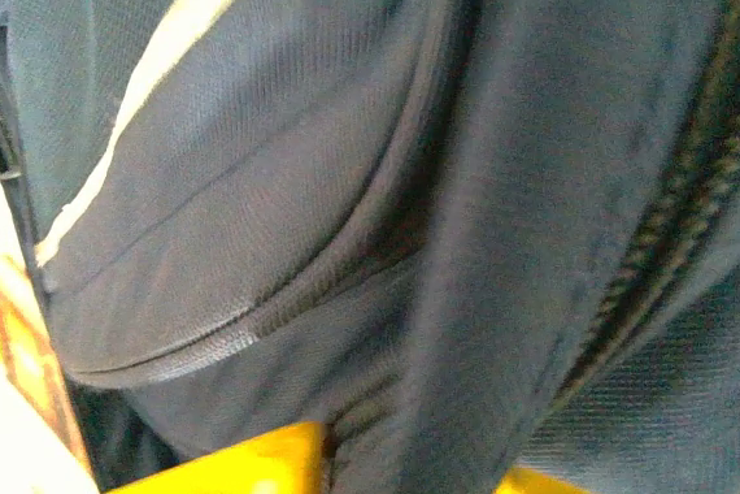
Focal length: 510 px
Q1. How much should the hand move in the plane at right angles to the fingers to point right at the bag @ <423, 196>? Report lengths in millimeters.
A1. Just 12 mm right and 42 mm up.

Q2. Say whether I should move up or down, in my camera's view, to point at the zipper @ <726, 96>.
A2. Shift up, then it points at the zipper @ <726, 96>.

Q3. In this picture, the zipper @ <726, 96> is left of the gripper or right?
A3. Should be right.

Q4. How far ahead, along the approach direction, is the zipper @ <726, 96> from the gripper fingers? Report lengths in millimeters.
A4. The zipper @ <726, 96>: 5 mm.

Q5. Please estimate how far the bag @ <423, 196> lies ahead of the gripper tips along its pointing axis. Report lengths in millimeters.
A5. About 19 mm.

